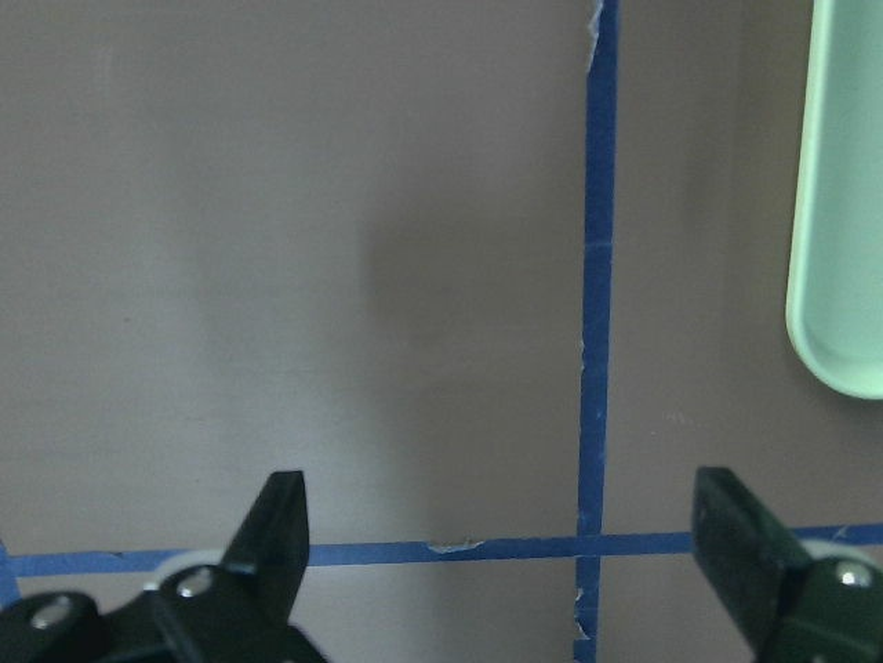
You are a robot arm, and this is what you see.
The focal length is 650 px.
Prompt: gripper pushed 140 millimetres where it points... still short of the rectangular mint-green tray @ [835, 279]?
Response: No

Prompt: What's the gripper-frame vertical offset between the gripper's line and the rectangular mint-green tray, in mm? No need to be exact.
Response: up 42

Prompt: How far must I translate sideways so my jaws align with the rectangular mint-green tray, in mm? No need to be exact.
Response: right 117

